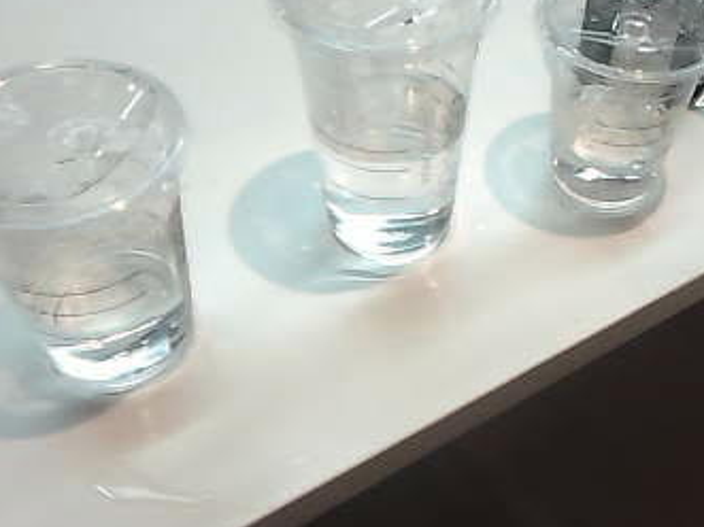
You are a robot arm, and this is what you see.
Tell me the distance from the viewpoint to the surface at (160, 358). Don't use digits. Forty-five centimetres.
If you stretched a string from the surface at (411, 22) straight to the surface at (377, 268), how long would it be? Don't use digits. Fifteen centimetres.
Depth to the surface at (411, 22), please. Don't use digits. Thirty-nine centimetres.
